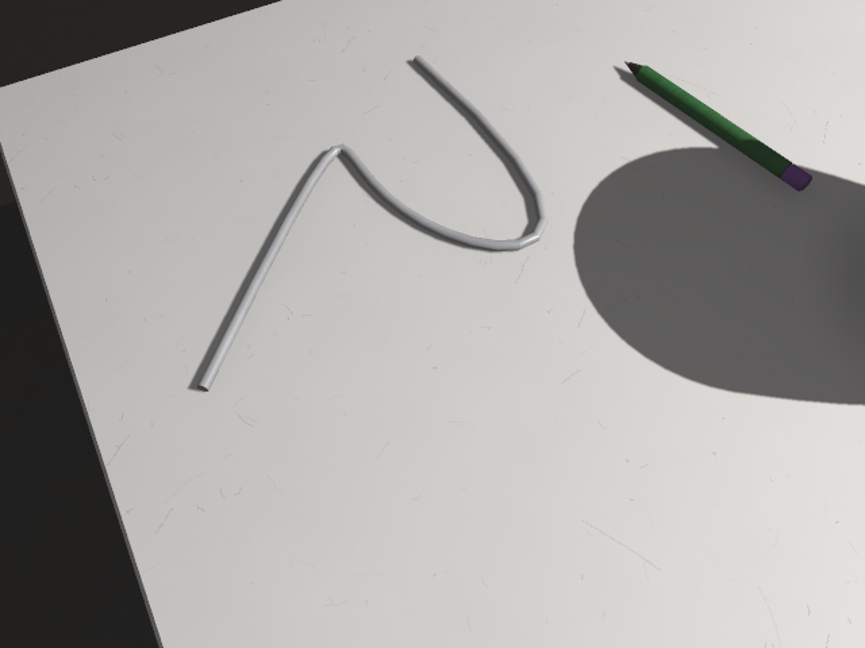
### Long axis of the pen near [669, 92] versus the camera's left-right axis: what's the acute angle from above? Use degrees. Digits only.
52

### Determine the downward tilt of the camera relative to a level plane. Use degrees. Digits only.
57

